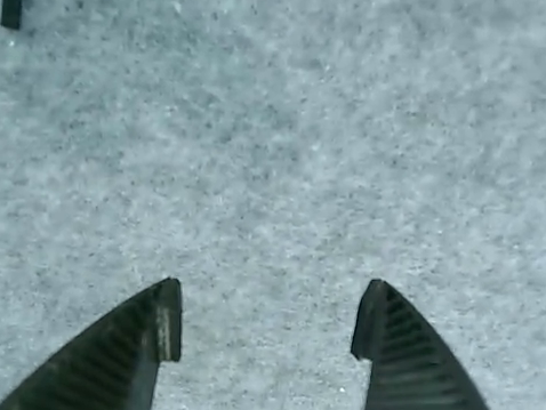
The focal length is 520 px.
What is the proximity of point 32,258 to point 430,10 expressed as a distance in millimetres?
144

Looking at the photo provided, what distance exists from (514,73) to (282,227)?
8.0cm

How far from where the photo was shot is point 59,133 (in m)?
0.151

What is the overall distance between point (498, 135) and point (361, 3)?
0.187 ft

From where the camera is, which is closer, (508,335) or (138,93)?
(138,93)

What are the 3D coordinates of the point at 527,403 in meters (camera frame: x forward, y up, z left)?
(0.209, -0.077, -0.098)

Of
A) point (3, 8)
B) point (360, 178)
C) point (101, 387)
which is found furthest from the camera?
point (360, 178)

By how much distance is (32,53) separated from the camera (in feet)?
0.461

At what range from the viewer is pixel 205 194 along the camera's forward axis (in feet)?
0.532

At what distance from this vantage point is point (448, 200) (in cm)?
16.8

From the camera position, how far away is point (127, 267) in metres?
0.173

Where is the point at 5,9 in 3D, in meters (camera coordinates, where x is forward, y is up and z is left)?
(0.132, 0.051, 0.070)

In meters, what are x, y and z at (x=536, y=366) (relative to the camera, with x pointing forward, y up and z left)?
(0.201, -0.059, -0.097)

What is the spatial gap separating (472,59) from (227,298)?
0.107 m

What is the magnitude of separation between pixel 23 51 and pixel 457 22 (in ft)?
0.391

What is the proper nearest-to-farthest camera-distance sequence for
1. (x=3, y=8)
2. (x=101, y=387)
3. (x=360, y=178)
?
(x=101, y=387) → (x=3, y=8) → (x=360, y=178)

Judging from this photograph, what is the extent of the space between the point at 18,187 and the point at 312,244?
0.315 ft

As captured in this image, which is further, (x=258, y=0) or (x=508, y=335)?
(x=508, y=335)

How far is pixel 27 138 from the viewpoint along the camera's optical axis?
0.151m

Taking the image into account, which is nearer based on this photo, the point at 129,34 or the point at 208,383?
the point at 129,34

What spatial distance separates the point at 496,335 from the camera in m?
0.193

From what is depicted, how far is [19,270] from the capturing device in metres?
0.172

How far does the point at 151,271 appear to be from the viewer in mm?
174
